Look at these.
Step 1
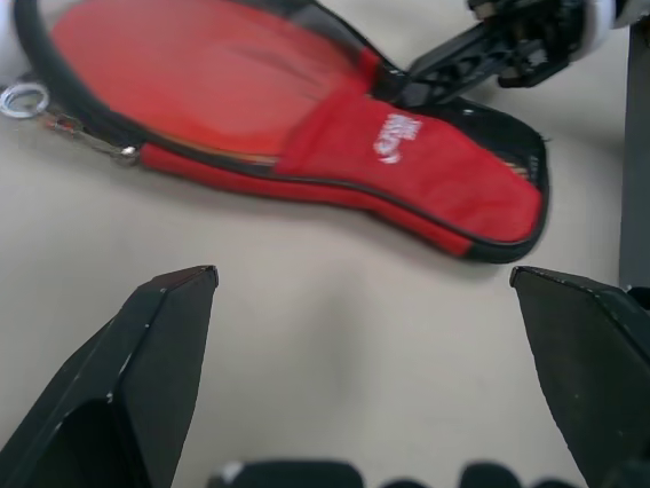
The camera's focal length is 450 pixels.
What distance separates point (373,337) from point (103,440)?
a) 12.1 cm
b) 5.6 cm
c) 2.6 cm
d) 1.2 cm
a
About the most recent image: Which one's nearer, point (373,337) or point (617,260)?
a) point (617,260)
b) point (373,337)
b
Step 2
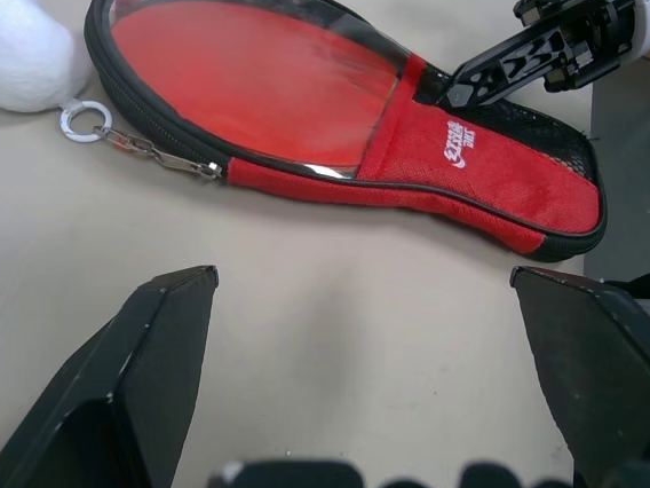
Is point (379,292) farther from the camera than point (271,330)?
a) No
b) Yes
b
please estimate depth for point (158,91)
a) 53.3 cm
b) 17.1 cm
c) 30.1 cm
b
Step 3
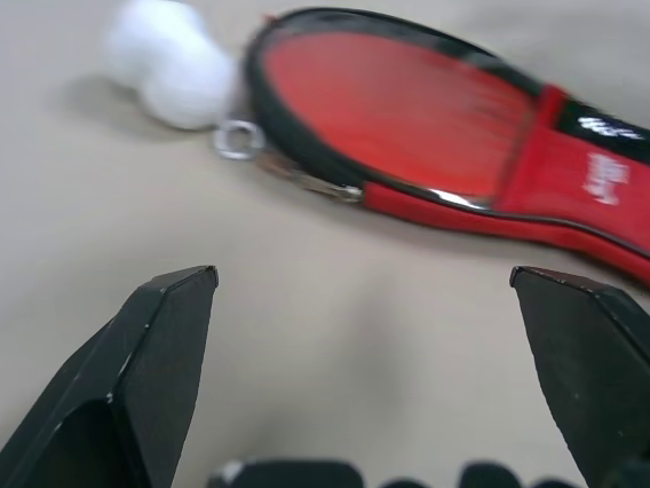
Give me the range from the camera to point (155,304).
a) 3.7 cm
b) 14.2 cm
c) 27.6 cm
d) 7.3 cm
d
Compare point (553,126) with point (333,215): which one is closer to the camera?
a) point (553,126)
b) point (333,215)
b
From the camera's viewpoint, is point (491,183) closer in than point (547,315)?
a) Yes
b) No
b
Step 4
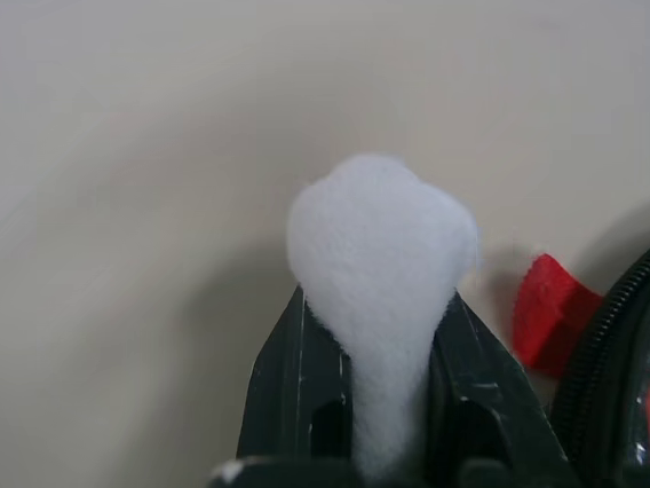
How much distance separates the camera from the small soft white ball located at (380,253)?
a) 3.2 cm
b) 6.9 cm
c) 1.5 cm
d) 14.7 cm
b
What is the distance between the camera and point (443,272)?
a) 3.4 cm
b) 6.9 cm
b
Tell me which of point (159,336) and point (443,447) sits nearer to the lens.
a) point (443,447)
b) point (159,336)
a
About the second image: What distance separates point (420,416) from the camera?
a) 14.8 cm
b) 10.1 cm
a
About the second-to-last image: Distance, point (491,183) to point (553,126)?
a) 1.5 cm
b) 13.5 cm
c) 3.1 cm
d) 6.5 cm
d
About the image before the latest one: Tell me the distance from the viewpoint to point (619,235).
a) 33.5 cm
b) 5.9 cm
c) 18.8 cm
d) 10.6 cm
c
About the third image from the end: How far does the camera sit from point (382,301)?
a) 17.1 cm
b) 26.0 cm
a
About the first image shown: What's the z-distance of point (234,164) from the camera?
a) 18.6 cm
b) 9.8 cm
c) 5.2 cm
a
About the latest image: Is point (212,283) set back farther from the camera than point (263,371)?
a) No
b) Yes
b
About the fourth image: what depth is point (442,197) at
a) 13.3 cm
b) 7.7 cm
b
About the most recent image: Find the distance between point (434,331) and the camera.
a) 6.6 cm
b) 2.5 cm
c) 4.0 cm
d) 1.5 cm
a
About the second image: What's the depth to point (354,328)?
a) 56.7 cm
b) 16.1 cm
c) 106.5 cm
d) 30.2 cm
b
